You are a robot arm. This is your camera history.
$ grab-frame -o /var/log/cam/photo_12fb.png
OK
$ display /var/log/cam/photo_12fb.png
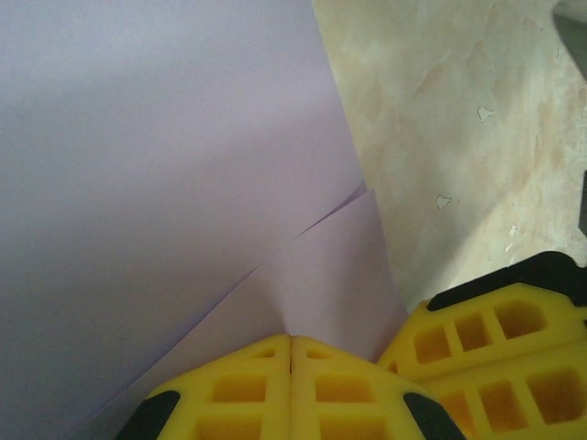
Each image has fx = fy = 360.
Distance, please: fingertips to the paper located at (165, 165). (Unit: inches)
2.2
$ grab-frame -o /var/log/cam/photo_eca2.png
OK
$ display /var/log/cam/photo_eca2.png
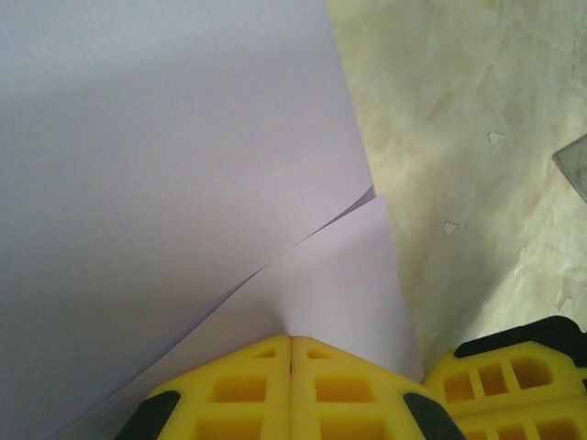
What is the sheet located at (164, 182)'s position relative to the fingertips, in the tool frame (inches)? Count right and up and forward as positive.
[-1.0, 1.9, 0.0]
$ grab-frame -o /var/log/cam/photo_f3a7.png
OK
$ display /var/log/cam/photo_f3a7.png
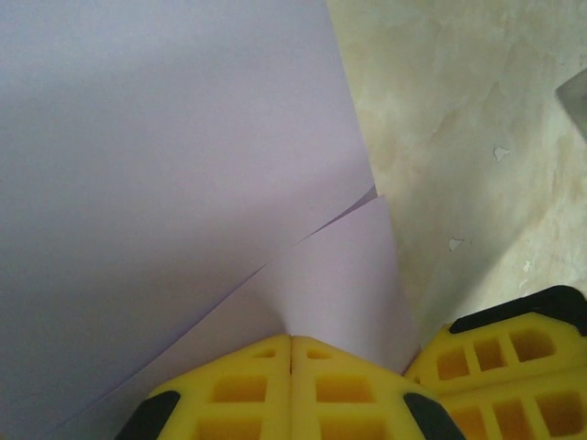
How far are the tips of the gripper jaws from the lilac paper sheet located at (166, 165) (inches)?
2.2
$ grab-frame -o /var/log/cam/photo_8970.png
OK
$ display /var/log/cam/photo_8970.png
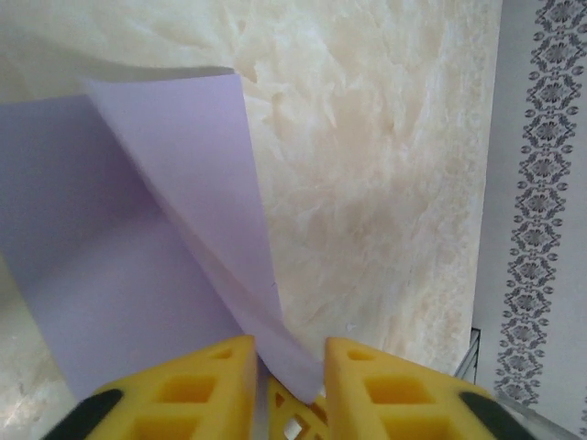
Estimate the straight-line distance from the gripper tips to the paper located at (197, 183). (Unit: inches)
3.1
